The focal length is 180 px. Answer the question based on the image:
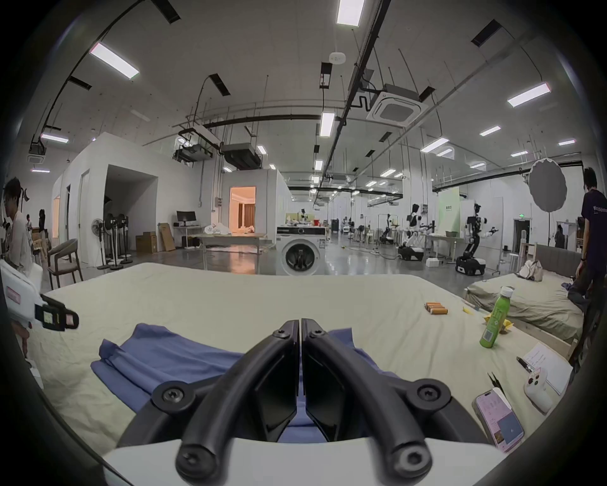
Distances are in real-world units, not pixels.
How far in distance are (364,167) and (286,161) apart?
13.144 ft

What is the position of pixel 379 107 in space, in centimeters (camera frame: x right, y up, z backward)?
(147.1, 264.8, -263.9)

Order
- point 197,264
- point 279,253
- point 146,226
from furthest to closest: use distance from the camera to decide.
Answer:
point 146,226
point 197,264
point 279,253

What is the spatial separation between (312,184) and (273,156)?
8.507ft

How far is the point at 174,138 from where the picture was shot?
16.426 ft

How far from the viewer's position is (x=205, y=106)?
4.56 m

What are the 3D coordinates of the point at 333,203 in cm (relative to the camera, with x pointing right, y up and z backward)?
(133.2, 179.6, -794.1)

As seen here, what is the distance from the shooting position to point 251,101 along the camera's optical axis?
4.74 meters

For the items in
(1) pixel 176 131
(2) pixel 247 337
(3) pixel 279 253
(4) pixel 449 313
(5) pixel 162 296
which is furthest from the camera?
(1) pixel 176 131

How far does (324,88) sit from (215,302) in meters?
6.25

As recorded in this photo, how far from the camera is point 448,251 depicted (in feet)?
14.38

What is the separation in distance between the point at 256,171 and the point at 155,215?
161.94 inches

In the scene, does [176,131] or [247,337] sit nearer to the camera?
[247,337]

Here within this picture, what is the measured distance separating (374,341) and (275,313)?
33.2 centimetres

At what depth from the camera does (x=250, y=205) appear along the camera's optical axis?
7.25 meters

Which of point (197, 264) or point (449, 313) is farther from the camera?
point (197, 264)

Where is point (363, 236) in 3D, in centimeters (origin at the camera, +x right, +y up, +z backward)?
(263.2, 31.1, -762.9)

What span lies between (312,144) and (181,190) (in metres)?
6.37

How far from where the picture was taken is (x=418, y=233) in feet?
14.05

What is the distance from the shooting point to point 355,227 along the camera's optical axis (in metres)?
7.66

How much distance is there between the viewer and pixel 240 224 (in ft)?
24.18

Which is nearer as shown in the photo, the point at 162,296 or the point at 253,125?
the point at 162,296

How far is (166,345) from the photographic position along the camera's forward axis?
1.037 ft
